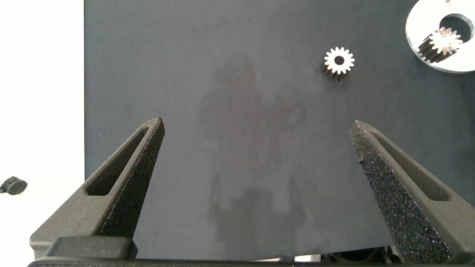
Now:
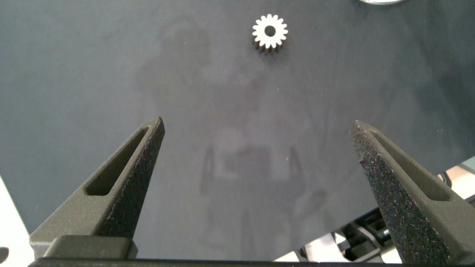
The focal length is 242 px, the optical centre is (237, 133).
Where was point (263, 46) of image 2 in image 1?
[330, 70]
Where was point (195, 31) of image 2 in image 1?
[277, 43]
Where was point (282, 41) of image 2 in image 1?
[347, 71]
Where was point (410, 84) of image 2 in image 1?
[450, 146]
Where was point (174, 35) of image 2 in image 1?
[259, 41]
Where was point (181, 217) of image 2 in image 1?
[210, 186]
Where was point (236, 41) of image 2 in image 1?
[307, 60]
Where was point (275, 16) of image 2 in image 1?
[347, 50]
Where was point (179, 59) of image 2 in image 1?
[257, 60]
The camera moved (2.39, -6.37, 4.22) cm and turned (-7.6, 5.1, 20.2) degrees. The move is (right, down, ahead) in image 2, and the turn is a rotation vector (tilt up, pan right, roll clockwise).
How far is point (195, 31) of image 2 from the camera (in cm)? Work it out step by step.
Match in image 1: (277, 43)
Lens distortion: small
With the camera's turn undone = (277, 43) rotated by (7.6, -5.1, -20.2) degrees = (216, 0)
Shift in y = 0 - 31 = -31 px
Pixels from centre = 0 - 133 = -133 px
Depth = (focal length * move down - pixels from centre * move ahead) / shift = (242 * (-6.37) - (-133) * 4.22) / (-31) = (-1541.54 - (-561.26)) / (-31) = -980.28 / (-31) = 31.6 cm
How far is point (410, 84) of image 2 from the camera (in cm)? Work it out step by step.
Match in image 1: (450, 146)
Lens distortion: small
With the camera's turn undone = (450, 146) rotated by (7.6, -5.1, -20.2) degrees = (405, 47)
Shift in y = 47 - 84 = -37 px
Pixels from centre = 47 - 133 = -86 px
Depth = (focal length * move down - pixels from centre * move ahead) / shift = (242 * (-6.37) - (-86) * 4.22) / (-37) = (-1541.54 - (-362.92)) / (-37) = -1178.62 / (-37) = 31.9 cm
